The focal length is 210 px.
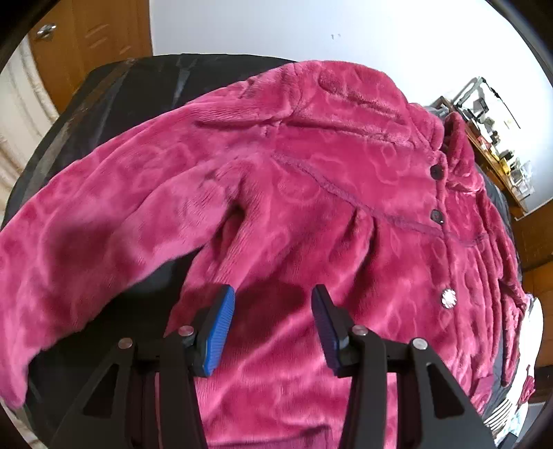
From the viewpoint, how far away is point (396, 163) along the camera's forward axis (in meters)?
0.21

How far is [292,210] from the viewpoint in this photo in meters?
0.17

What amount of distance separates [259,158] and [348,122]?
10.8 centimetres

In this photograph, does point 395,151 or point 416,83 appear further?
point 416,83

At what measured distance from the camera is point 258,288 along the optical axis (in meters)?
0.15

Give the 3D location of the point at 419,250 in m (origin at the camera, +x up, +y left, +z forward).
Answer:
(-0.015, -0.154, 0.191)

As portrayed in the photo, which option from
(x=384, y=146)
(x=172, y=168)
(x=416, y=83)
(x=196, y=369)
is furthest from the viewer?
(x=416, y=83)

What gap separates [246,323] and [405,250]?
16.6cm

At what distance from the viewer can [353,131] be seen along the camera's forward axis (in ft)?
0.64

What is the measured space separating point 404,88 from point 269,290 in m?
1.70

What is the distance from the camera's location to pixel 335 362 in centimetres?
7.0

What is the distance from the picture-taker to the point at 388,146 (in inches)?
7.95

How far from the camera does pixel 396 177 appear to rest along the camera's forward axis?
20.5cm

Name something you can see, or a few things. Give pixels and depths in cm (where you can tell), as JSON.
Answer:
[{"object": "pink fleece jacket", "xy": [311, 207], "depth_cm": 17.1}, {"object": "cluttered shelf", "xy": [491, 138]}]

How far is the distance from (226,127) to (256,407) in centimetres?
22.1

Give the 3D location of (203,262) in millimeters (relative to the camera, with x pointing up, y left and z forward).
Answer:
(-18, 50, 141)

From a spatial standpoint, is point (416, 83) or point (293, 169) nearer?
point (293, 169)

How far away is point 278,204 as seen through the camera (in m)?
0.16
